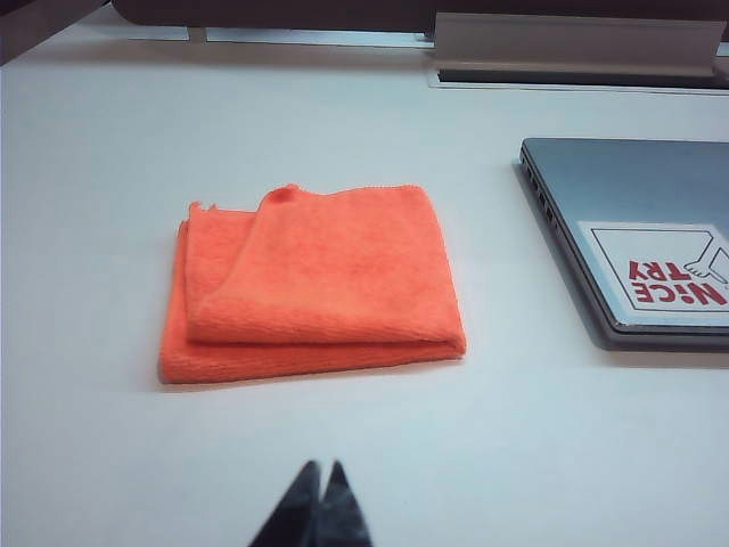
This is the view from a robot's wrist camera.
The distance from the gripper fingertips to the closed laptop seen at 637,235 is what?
30.3 centimetres
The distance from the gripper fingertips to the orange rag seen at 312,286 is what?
20.3 centimetres
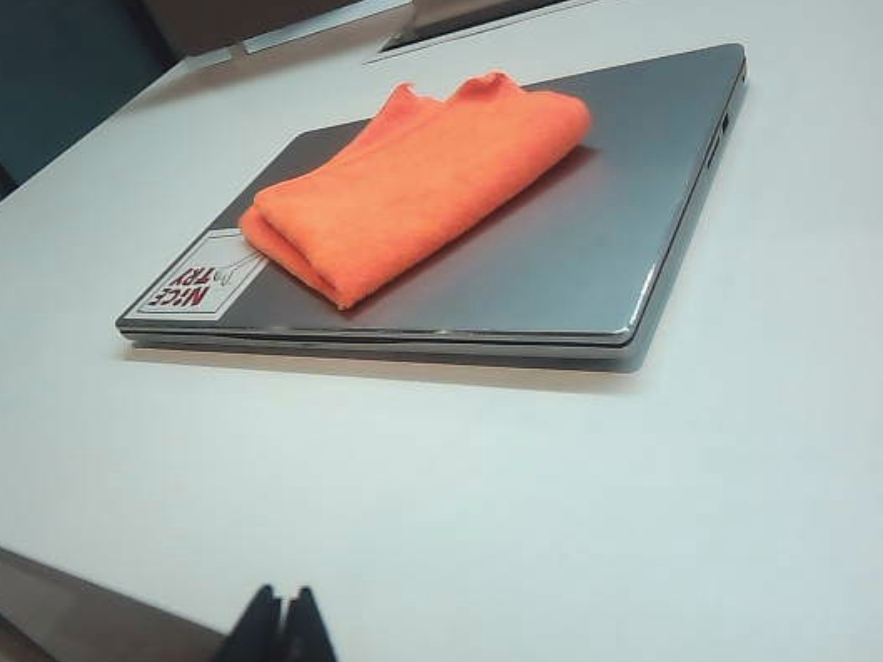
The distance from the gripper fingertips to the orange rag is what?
32.1 centimetres
